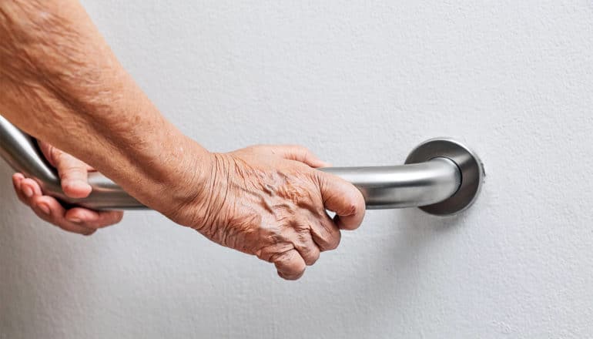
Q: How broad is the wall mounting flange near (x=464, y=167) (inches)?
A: 2.9 inches.
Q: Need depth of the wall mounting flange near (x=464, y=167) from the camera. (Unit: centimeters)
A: 92.3 centimeters.
